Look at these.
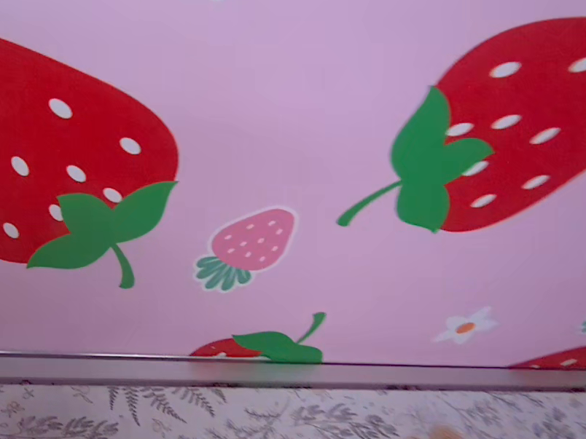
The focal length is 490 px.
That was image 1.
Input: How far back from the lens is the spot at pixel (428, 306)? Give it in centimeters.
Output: about 53.6 cm
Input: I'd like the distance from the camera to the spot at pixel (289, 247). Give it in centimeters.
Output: about 42.2 cm
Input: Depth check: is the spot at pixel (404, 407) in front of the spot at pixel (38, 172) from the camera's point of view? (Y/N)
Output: N
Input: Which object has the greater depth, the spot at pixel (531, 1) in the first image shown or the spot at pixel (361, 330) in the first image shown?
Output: the spot at pixel (361, 330) in the first image shown
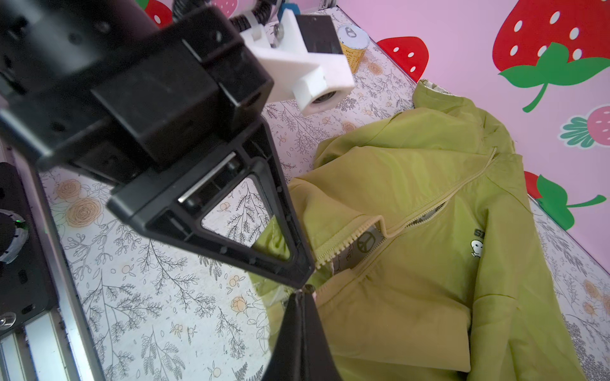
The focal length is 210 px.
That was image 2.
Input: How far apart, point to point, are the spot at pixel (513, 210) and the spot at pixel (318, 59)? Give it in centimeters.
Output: about 40.2 cm
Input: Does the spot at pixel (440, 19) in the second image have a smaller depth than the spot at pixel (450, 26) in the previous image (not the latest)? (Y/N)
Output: N
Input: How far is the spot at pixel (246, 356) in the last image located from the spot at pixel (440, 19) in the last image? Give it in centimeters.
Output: about 68.1 cm
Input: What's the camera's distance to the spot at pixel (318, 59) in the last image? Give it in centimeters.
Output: about 12.0 cm
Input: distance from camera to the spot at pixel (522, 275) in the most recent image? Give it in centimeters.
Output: about 29.5 cm
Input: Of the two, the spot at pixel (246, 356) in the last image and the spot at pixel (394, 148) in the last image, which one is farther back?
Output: the spot at pixel (394, 148) in the last image
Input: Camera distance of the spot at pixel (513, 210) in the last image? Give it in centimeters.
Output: about 33.5 cm
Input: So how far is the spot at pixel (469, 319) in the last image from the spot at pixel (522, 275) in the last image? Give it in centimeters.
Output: about 10.0 cm
